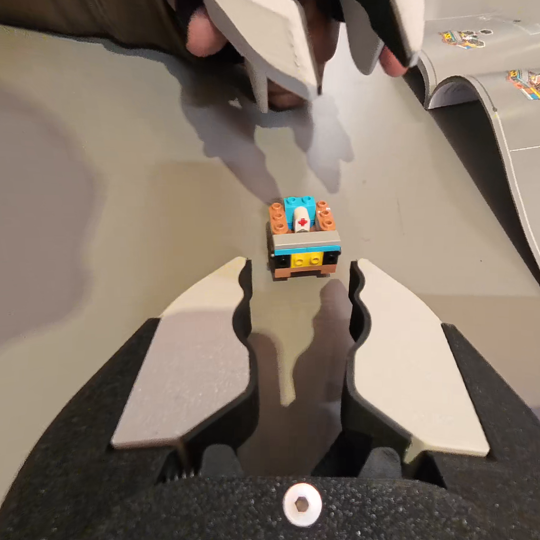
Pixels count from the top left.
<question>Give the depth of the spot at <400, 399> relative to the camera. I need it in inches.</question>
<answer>About 2.7 in</answer>
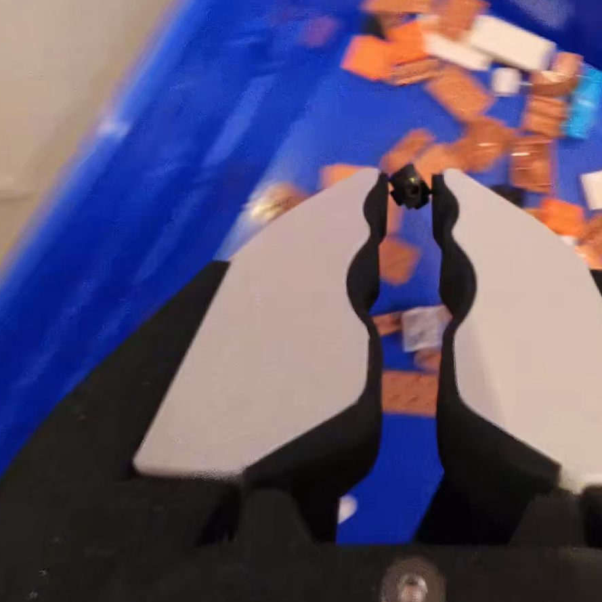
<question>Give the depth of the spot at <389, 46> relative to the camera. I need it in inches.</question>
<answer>About 8.8 in</answer>
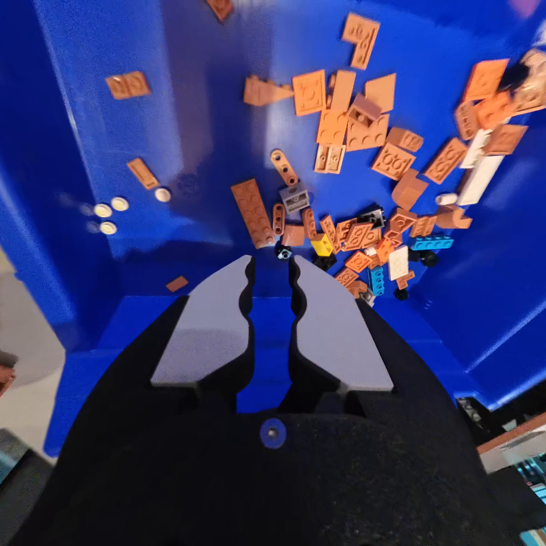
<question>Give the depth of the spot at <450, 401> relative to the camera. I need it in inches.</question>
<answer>About 2.4 in</answer>
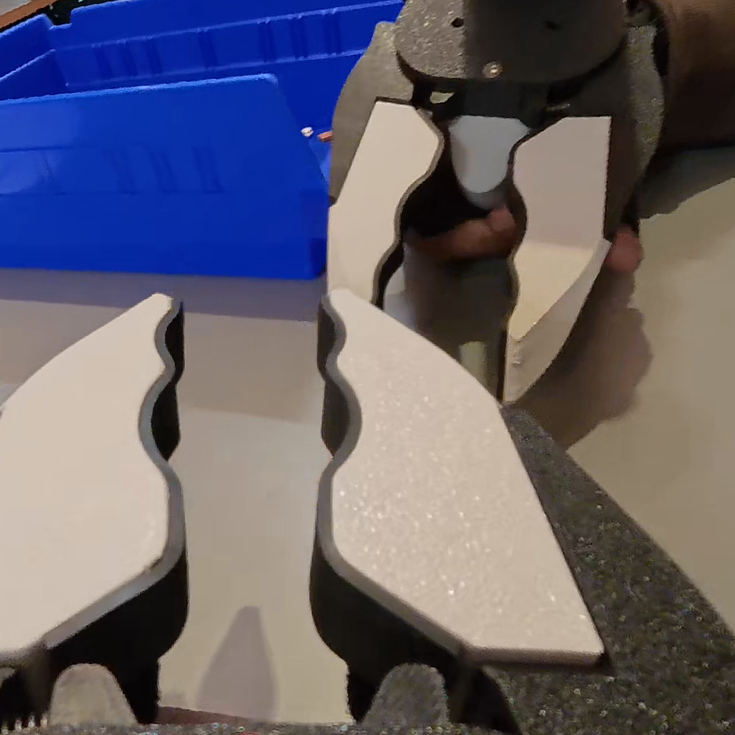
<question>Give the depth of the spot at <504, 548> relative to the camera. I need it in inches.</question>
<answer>About 3.1 in</answer>
